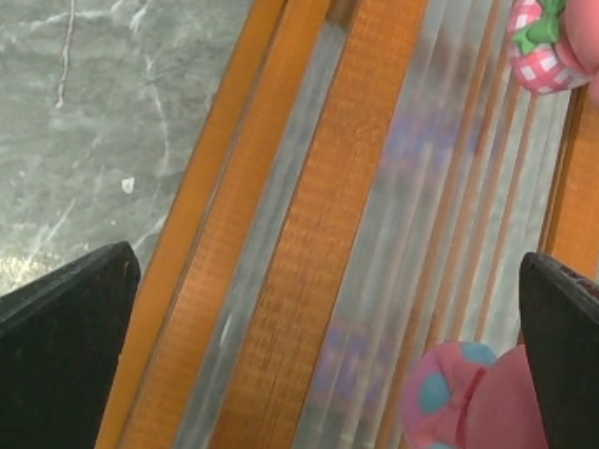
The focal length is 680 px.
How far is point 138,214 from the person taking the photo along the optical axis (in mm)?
458

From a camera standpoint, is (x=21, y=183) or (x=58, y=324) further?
(x=21, y=183)

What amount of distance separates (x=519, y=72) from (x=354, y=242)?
0.079 metres

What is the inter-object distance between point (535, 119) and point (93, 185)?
31.1cm

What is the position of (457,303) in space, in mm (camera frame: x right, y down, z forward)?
(50, 25, 213)

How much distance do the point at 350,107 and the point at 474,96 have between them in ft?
0.172

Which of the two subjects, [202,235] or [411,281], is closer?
[411,281]

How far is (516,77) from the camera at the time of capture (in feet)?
0.723

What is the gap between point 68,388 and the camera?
0.121 metres

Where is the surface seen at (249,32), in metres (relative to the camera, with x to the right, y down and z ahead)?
(-0.035, -0.136, 0.479)

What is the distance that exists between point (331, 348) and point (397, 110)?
0.074 meters

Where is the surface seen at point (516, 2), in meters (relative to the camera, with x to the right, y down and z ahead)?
(0.075, -0.077, 0.226)

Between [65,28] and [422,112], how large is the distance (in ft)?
1.065

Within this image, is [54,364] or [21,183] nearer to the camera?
[54,364]

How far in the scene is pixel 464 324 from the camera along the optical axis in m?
0.213

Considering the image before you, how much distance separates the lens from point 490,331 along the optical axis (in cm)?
21.4

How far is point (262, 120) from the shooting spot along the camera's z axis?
1.057 feet

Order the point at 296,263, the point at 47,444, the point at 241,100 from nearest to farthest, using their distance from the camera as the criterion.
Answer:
1. the point at 47,444
2. the point at 296,263
3. the point at 241,100

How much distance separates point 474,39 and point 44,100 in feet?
1.037

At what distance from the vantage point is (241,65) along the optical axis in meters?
0.473

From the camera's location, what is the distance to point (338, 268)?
0.184 m

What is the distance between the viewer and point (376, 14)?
0.199 m

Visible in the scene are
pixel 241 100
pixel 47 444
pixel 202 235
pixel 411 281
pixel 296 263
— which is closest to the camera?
pixel 47 444
